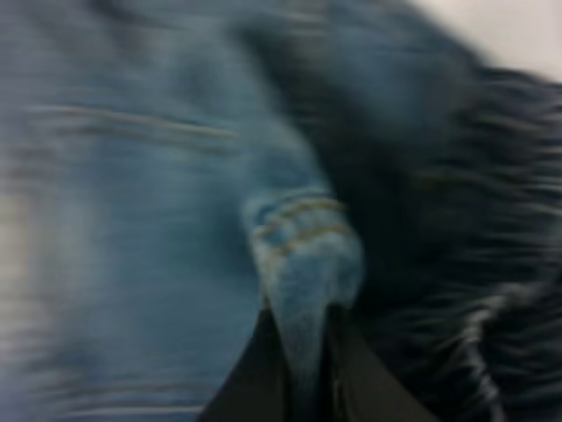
Operator: What depth would a depth sensor at the camera report for the point at column 519, row 17?
Robot: Along the camera's viewing axis, the point at column 519, row 17 is 255 mm out.
Operator: distance from the point at column 519, row 17 to the point at column 543, row 59?
Robot: Measured in 3D, the distance from the point at column 519, row 17 to the point at column 543, row 59 is 24 mm.
Operator: Is distance camera to the point at column 543, row 59 smaller than 490 mm? Reply YES or NO.
Robot: YES
